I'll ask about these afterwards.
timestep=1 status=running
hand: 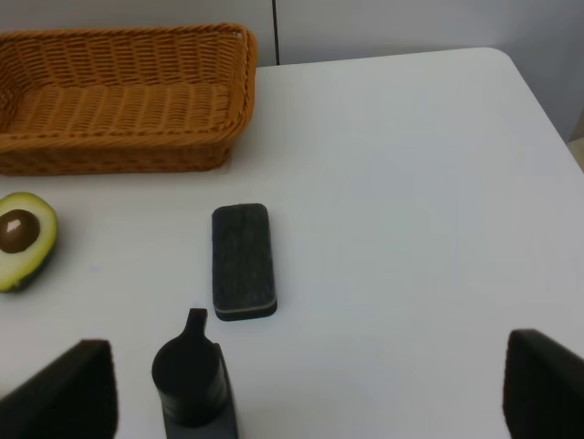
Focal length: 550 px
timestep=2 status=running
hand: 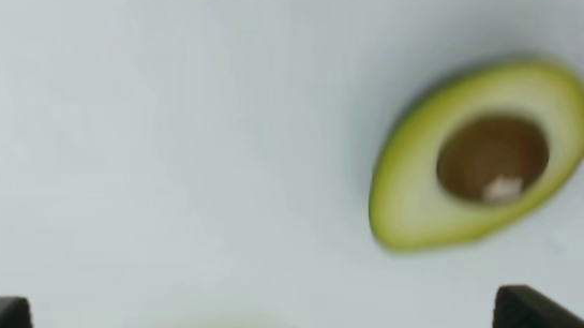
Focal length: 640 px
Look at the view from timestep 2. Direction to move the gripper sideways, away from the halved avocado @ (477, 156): left.
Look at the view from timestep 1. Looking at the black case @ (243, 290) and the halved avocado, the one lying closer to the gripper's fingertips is the black case.
